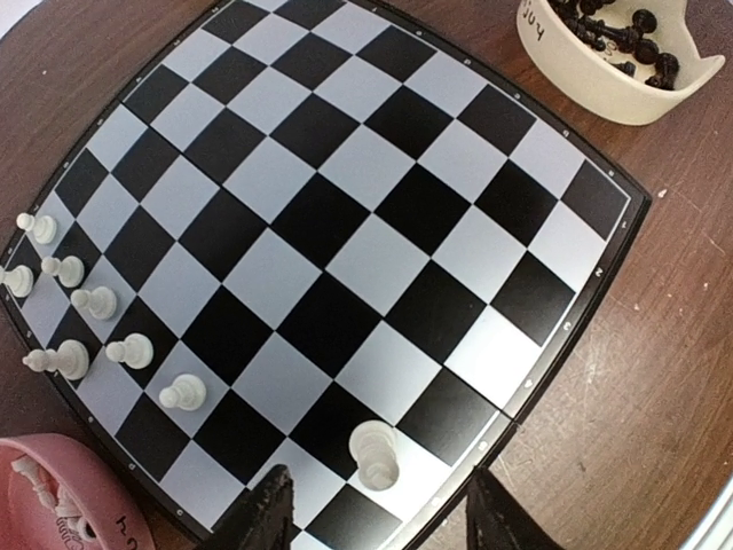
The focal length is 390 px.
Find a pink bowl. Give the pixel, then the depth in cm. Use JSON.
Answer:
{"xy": [109, 521], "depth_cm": 12.7}

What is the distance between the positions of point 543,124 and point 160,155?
0.637ft

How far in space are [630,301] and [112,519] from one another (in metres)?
0.286

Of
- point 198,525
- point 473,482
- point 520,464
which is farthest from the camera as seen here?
point 520,464

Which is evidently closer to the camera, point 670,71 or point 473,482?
point 473,482

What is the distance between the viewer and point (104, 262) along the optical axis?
157 millimetres

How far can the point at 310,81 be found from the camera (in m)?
0.172

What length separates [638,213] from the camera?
0.549ft

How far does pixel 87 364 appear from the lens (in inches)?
5.86

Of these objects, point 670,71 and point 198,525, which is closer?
point 198,525

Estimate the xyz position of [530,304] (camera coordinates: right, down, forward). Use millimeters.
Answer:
(67, 8, 159)

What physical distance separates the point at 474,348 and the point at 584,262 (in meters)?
0.068

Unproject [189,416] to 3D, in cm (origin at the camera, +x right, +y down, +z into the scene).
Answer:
(-8.2, 5.7, 14.9)

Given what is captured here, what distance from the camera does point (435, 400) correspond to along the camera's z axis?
0.501ft

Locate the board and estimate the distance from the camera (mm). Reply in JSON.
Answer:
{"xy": [333, 219], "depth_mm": 162}

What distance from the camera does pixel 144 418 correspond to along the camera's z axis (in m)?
0.148

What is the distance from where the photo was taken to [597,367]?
0.172 metres

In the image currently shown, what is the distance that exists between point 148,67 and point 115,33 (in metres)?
0.086

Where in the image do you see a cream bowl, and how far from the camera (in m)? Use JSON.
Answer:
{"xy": [596, 86], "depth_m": 0.172}

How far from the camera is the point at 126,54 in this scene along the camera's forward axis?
19.4 centimetres
